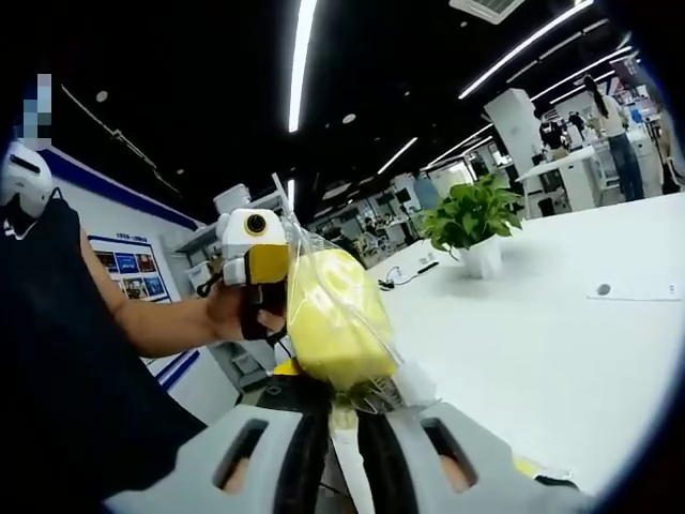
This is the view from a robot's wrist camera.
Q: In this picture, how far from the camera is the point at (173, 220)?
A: 246.0 centimetres
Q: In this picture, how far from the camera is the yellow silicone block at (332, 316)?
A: 7.7 centimetres
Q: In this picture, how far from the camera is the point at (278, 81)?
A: 181.0 centimetres
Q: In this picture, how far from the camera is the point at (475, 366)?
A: 34.0 centimetres
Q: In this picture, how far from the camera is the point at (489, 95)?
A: 346.2 centimetres
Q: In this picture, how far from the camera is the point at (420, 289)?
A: 87.5 centimetres
